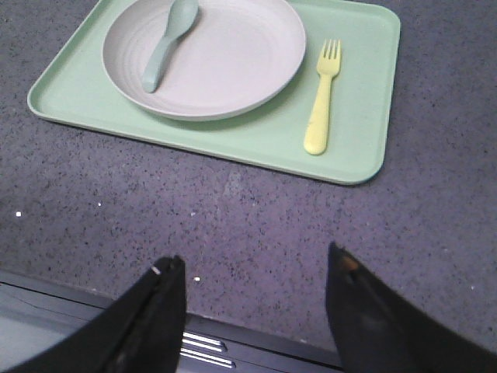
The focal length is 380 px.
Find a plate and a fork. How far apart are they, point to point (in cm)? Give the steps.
Plate: pixel (242, 52), depth ≈ 45.2 cm
Fork: pixel (328, 62), depth ≈ 43.3 cm
Gap in the image plane ≈ 9.9 cm
Depth gap = 45.2 - 43.3 = 1.9 cm
Total distance = √(gap in the image plane² + depth gap²) = √(9.9² + 1.9²) = 10.1 cm
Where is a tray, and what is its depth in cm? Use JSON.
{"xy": [73, 93], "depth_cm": 42.3}
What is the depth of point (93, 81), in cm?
43.2
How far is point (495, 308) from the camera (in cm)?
29.3
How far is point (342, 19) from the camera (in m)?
0.476
